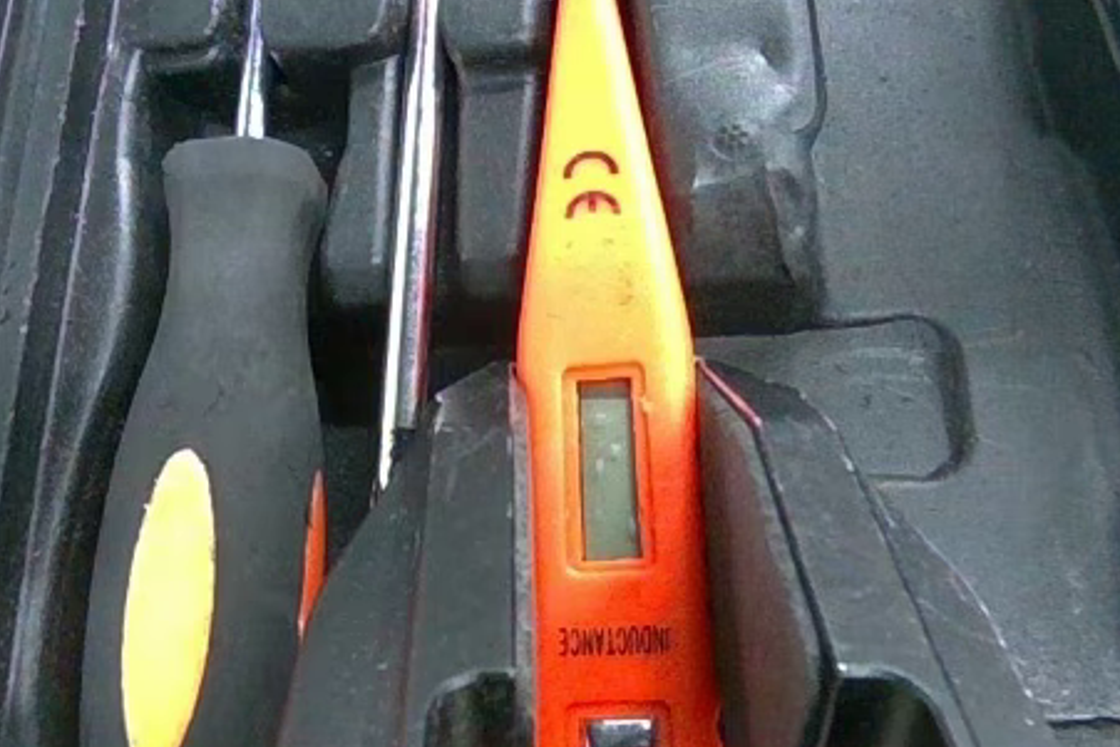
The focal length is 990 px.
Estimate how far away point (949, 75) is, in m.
0.121
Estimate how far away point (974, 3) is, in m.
0.123
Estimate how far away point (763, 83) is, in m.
0.106
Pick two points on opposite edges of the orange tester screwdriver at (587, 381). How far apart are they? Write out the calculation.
Physical size ≈ 1.6 cm
Opposite edges: (522, 386), (693, 375)
Size in pixels = √((693 - 522)² + (386 - 375)²) = 171 px
